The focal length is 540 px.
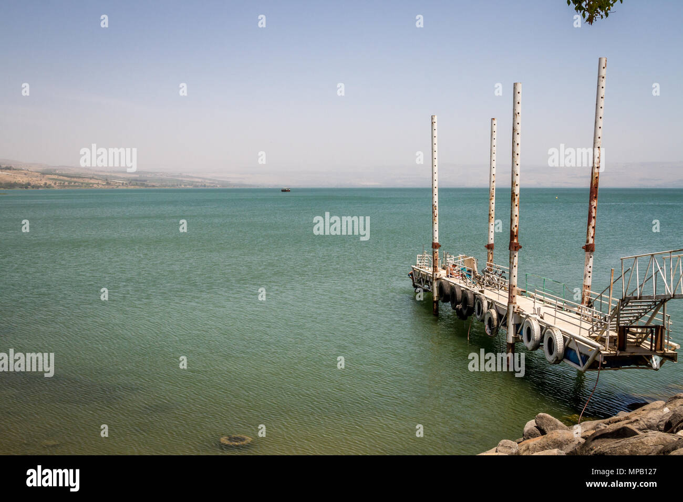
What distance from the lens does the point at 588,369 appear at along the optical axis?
1892 cm

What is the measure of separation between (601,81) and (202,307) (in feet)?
83.2

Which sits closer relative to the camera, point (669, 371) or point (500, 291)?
point (669, 371)

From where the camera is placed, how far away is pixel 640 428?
1368cm

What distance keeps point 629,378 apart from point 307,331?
15.5 meters

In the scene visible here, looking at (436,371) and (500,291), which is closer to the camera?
(436,371)

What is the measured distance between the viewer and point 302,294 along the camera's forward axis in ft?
124

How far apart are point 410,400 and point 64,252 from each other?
51.6m

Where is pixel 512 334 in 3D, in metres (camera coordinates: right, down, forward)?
(7.53, 3.69, 23.62)

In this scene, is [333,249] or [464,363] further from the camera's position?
[333,249]

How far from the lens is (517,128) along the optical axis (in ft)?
74.6

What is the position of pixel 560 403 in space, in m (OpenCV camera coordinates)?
(8.11, 5.64, 19.83)

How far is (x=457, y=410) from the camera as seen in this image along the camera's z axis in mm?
19625

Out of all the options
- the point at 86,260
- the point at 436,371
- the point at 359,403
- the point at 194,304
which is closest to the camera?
the point at 359,403

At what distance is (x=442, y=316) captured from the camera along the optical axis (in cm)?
3225

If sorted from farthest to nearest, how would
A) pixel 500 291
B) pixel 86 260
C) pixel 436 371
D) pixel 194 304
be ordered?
pixel 86 260
pixel 194 304
pixel 500 291
pixel 436 371

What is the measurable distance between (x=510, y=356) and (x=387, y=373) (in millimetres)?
5473

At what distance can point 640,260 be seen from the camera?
1918 inches

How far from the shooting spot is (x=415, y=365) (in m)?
24.5

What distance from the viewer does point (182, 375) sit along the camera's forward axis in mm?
23156

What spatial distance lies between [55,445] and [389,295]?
23870mm

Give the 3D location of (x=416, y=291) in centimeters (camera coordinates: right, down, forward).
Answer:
(528, 285, 3756)

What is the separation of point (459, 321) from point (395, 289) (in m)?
8.84
